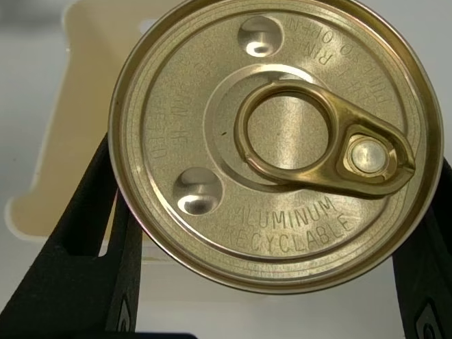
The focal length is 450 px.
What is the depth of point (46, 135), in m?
0.30
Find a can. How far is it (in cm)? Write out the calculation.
Pixel: (276, 130)
Edge pixels: (108, 136), (442, 136)
Span in pixels = 442 - 108 = 334 px
Real span ≈ 7.0 cm
Depth = focal length * real span / span in pixels = 450 * 7.0 / 334 = 9.4 cm
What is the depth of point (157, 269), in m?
0.27
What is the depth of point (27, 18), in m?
0.38
